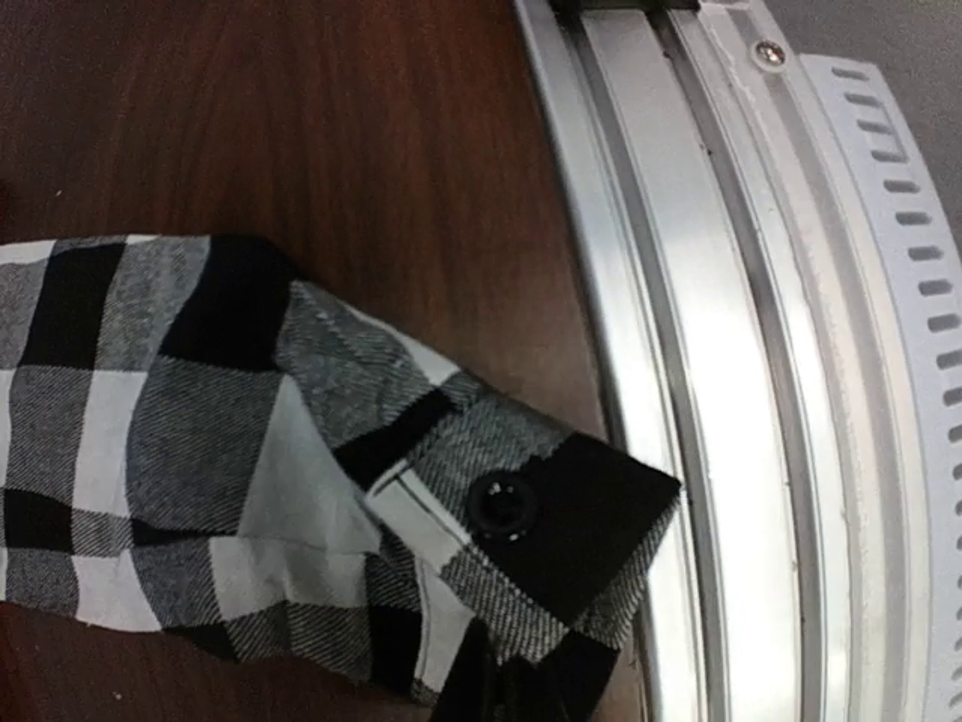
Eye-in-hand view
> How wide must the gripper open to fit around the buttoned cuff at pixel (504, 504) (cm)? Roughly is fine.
4cm
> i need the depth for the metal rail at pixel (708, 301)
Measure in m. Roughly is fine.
0.12m
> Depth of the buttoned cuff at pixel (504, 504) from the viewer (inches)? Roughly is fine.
3in
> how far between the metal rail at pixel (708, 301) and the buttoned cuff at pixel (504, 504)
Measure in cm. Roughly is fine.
7cm
